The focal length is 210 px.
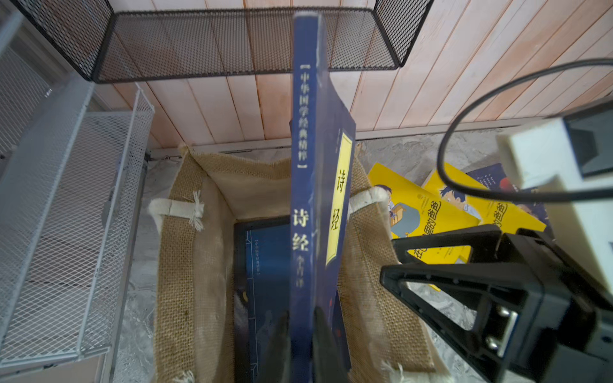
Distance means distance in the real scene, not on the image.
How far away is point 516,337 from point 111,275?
13.68 inches

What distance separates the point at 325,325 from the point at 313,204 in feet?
0.144

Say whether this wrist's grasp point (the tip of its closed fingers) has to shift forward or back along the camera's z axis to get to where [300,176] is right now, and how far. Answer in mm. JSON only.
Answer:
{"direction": "back", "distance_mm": 25}

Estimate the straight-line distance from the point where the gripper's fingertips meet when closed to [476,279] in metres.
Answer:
0.111

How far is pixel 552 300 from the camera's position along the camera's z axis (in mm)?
107

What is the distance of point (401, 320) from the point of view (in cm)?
17.2

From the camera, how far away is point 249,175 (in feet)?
0.748

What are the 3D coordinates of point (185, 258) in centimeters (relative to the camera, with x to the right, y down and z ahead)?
(-10.1, 5.1, 18.8)

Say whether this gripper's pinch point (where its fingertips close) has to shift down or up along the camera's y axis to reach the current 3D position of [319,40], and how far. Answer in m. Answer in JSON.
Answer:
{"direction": "up", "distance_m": 0.096}

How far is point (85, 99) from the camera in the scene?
222 millimetres

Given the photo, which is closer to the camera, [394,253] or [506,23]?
[394,253]

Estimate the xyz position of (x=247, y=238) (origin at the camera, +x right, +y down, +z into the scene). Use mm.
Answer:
(-84, 62, 338)

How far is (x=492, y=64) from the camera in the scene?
1.421ft

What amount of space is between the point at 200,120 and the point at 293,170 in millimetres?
452

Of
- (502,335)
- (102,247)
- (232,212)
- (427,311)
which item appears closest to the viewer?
(502,335)

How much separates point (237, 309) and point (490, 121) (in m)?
0.715

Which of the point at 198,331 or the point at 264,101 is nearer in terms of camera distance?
the point at 198,331

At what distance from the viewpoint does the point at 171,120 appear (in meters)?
0.438

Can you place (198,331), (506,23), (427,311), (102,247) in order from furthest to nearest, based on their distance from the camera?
(506,23) > (102,247) > (198,331) > (427,311)

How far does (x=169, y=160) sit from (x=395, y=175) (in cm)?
49.0

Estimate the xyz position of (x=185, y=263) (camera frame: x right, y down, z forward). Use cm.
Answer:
(-10.0, 5.5, 18.6)

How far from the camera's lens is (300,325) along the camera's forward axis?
74 millimetres

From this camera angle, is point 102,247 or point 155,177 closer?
point 102,247

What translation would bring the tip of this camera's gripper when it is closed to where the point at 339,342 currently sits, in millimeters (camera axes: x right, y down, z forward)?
(44, 104, 147)

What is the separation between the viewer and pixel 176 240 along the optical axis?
0.187 meters

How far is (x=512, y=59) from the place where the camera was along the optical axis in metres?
0.427

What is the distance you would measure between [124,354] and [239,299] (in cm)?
21.4
